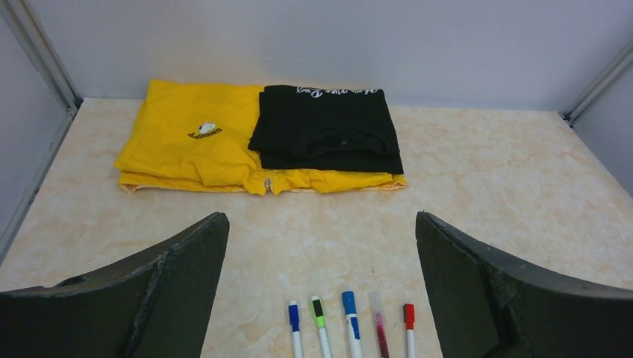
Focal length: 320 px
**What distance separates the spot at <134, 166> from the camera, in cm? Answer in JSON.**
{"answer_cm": 49}

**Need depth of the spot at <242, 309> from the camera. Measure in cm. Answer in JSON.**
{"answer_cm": 43}

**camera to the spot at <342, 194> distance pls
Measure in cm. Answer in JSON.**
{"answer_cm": 57}

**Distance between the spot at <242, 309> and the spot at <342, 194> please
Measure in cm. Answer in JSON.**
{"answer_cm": 25}

